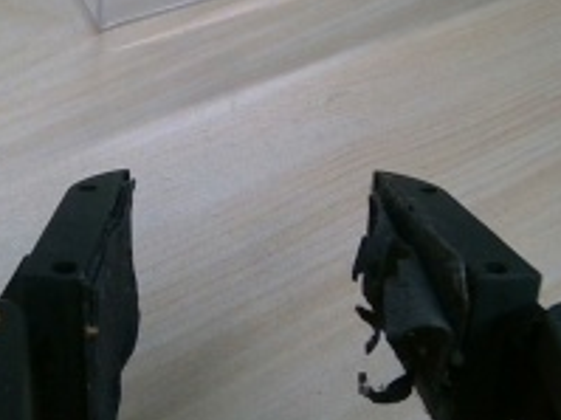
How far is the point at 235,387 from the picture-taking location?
0.136 metres

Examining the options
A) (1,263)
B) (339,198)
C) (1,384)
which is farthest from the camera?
(339,198)

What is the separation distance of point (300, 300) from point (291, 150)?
42 millimetres

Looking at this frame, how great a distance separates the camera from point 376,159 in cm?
17.5

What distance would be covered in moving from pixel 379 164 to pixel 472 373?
0.328 feet

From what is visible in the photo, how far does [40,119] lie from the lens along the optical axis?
0.494 ft

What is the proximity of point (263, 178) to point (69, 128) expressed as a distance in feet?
0.171

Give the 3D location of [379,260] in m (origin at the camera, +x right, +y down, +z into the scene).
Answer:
(0.015, 0.008, 0.100)

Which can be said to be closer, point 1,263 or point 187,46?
point 1,263

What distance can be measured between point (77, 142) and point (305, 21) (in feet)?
0.272

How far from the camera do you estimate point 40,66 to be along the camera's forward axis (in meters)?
0.157

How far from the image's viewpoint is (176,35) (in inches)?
6.88

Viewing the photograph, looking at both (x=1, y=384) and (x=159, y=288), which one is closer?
(x=1, y=384)

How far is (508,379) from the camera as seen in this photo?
81mm

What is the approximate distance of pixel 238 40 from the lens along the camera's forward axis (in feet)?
0.591

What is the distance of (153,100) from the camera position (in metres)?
0.163

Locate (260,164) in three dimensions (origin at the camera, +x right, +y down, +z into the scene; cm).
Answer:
(-0.6, -1.2, 16.3)

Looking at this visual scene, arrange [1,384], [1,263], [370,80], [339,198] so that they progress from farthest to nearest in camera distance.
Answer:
[370,80] → [339,198] → [1,263] → [1,384]

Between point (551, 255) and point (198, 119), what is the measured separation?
0.103 metres

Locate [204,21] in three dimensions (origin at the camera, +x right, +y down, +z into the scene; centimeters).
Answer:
(-2.3, -5.6, 18.0)

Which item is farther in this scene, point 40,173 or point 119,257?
point 40,173

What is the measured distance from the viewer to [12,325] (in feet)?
0.220

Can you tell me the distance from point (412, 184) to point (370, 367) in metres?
0.062
